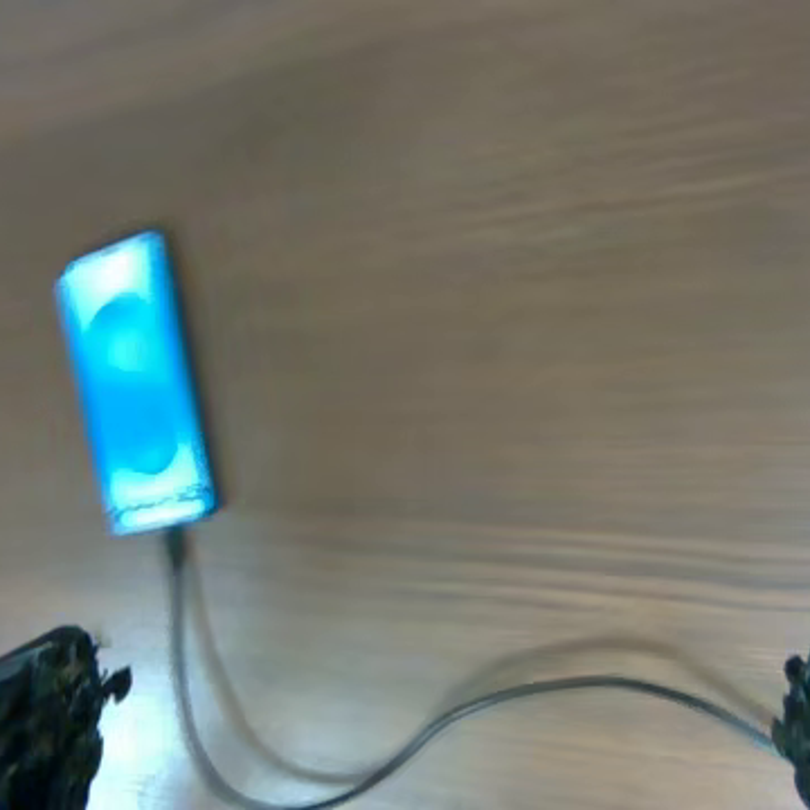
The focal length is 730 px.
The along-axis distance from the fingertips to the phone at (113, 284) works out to 32.9 centimeters.
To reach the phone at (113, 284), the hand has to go left.
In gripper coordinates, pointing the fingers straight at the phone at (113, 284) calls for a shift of 19.5 centimeters left and 3.9 centimeters down.
